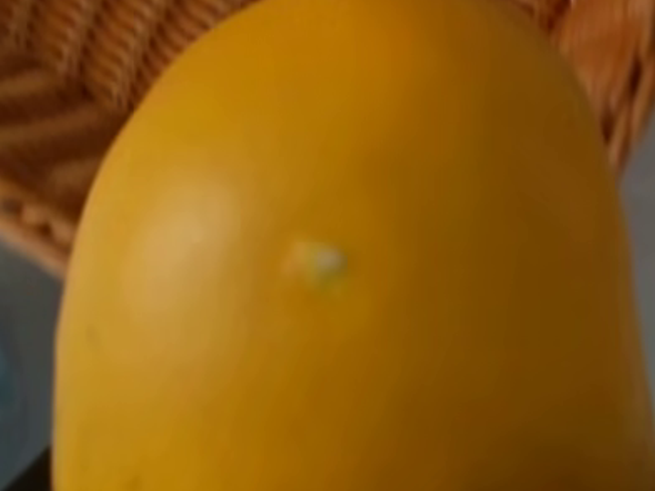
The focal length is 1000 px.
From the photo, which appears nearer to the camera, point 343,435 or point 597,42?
point 343,435

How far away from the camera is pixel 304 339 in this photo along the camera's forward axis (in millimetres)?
74

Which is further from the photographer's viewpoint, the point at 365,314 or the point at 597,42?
the point at 597,42

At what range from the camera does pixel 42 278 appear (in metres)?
0.362

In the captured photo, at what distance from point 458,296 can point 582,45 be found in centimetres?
24.0

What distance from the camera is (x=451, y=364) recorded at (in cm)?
7.5

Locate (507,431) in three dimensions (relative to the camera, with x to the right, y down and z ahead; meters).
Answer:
(0.014, 0.014, 0.076)

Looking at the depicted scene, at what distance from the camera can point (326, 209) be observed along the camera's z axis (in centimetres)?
7.5

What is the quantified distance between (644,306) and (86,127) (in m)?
0.193

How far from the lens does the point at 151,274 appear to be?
3.10 inches

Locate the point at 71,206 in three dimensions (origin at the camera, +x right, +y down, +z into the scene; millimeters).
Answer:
(-73, -11, 287)

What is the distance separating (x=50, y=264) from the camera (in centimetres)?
27.7

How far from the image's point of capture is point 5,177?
0.286m

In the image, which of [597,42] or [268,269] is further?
[597,42]

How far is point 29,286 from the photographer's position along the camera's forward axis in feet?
1.185

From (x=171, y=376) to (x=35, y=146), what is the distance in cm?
24.9

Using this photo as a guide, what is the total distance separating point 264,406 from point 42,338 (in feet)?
1.004

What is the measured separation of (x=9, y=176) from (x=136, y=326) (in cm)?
22.3

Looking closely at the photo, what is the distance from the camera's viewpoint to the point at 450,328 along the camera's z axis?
2.95 inches

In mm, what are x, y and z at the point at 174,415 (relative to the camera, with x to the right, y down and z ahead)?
(-11, 13, 76)
